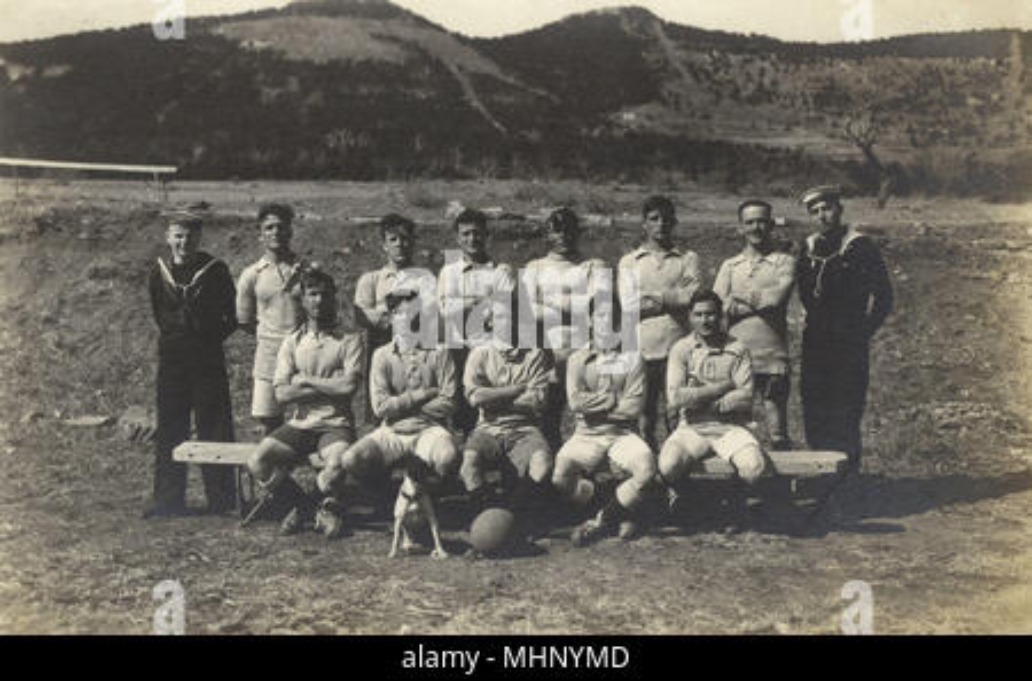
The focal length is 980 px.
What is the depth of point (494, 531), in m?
5.18
